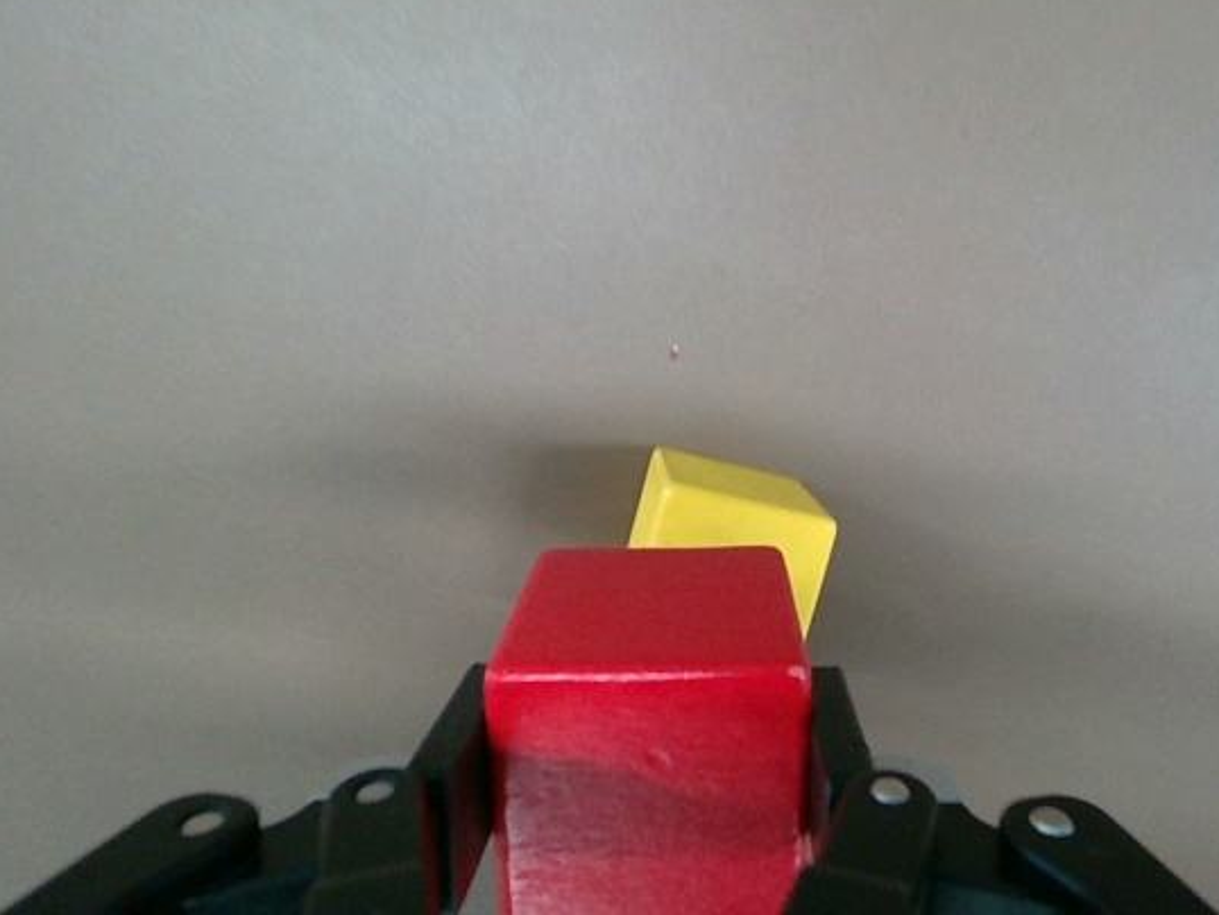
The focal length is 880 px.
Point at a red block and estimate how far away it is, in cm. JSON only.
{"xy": [649, 732], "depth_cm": 13.2}
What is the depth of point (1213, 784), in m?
0.319
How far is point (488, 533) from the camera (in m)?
0.274
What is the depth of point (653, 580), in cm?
16.1
